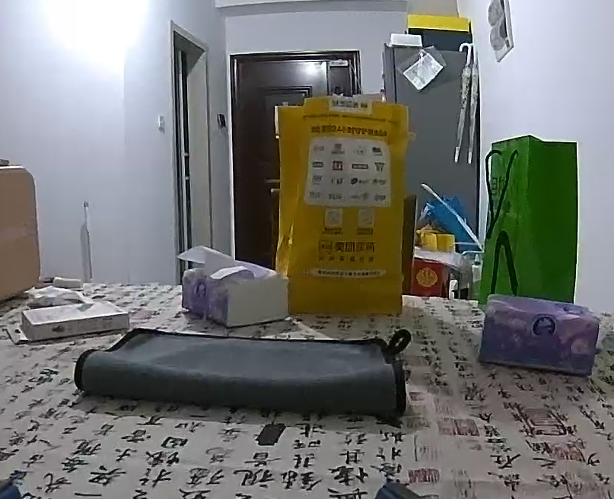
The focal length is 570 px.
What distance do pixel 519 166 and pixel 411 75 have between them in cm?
268.1

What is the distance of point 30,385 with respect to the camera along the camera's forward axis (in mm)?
484

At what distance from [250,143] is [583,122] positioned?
12.713 ft

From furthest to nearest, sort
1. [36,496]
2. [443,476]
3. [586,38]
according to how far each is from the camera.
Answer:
[586,38], [443,476], [36,496]

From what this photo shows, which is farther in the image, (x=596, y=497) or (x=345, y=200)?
(x=345, y=200)

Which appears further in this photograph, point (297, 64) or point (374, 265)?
point (297, 64)

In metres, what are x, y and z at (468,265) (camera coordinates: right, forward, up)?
(0.666, 2.273, -0.049)

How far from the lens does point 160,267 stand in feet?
11.90

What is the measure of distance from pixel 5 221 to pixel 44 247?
8.208 feet

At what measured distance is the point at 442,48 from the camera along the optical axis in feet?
10.68

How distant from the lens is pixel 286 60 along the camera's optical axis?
4989 millimetres

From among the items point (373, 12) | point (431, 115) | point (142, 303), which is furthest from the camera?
point (373, 12)

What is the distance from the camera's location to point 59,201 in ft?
10.07

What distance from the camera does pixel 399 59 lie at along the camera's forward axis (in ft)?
10.65

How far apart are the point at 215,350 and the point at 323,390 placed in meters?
0.15

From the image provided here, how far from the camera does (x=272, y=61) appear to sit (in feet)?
16.44

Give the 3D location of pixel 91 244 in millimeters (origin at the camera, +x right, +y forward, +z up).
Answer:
(-1223, 3087, 51)

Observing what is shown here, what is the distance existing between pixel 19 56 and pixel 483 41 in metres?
2.68

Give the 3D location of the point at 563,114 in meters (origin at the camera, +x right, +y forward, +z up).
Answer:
(0.837, 1.672, 0.461)

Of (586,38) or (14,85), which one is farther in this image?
(14,85)

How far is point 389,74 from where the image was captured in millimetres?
3279

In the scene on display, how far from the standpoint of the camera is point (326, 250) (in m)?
0.78

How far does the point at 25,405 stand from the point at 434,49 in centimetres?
324.4
